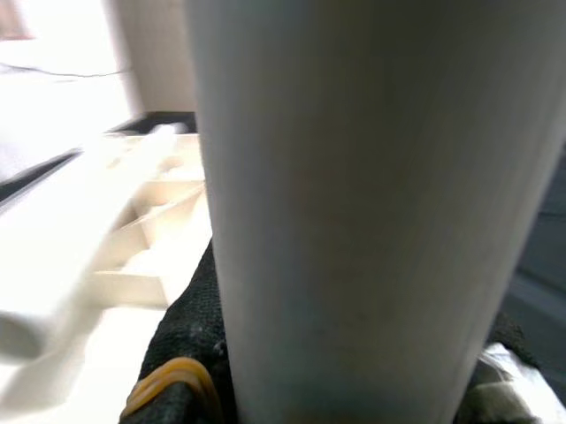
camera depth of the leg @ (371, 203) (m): 0.05
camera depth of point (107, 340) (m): 0.24
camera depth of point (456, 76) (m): 0.04
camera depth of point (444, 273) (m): 0.05
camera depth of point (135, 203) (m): 0.37
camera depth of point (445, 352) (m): 0.06
